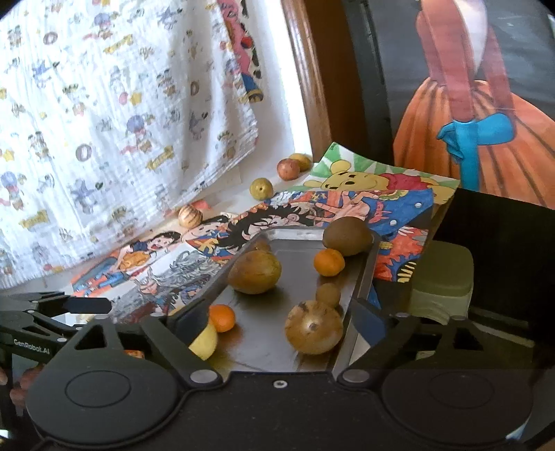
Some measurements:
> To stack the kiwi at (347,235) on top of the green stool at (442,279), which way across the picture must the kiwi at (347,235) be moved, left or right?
Right.
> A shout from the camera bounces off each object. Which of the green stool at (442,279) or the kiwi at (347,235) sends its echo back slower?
The green stool.
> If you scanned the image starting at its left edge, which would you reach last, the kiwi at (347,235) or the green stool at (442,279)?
The green stool.
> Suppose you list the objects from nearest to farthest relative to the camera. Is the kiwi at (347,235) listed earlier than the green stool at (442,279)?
Yes.
